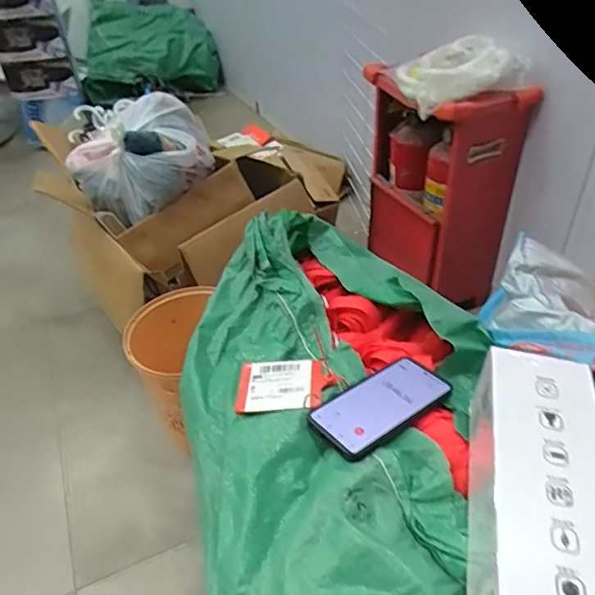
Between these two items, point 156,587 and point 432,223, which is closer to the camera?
point 156,587

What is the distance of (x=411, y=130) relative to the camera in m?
1.189

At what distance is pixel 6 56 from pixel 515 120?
2.156 meters

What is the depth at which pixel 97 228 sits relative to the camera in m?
1.225

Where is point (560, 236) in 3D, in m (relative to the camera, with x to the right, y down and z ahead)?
(0.545, -0.127, 1.079)

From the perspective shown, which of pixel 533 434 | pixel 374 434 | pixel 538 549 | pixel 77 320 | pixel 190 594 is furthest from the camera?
pixel 77 320

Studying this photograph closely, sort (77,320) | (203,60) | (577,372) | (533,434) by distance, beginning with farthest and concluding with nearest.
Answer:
(203,60), (77,320), (577,372), (533,434)

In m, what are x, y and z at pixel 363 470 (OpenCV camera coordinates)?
(0.066, 0.172, 0.517)

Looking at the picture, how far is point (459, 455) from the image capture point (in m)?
0.537

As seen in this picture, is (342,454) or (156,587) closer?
(342,454)

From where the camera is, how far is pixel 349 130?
1708mm

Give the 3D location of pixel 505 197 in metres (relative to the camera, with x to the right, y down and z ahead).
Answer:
(0.470, -0.225, 1.175)

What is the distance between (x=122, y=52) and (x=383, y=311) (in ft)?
6.711

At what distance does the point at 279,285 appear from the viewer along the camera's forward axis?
29.03 inches

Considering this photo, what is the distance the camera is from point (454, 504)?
0.501m

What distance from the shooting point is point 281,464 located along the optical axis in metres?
0.554

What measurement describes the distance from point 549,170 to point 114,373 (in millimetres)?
1104

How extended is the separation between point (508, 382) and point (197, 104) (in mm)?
1936

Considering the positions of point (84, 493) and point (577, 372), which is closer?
point (577, 372)

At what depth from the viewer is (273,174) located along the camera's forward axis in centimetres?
134.9

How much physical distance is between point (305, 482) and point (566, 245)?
2.662 ft

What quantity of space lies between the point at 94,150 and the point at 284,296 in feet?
2.256

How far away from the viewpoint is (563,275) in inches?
29.30
